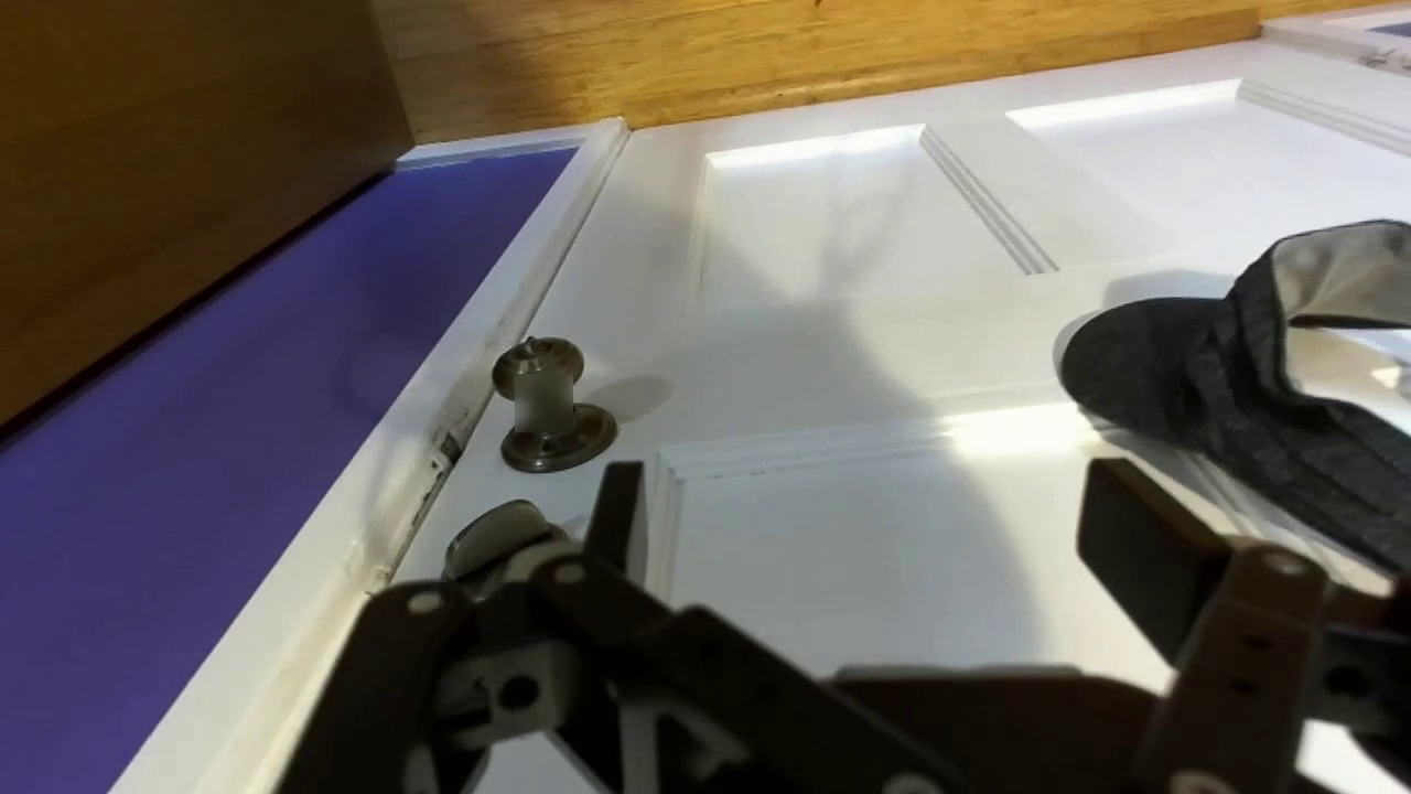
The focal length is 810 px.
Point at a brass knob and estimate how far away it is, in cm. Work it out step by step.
Location: (566, 431)
Edge pixels: (513, 348), (573, 466)
Span in the image = sqrt((573 - 513)^2 + (466 - 348)^2) = 132 px
Physical span ≈ 7.6 cm
Distance from the camera = focal length * physical span / span in the image = 810 * 7.6 / 132 = 46.6 cm
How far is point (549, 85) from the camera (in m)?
1.296
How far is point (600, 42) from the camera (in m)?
1.261
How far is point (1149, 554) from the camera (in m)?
0.136
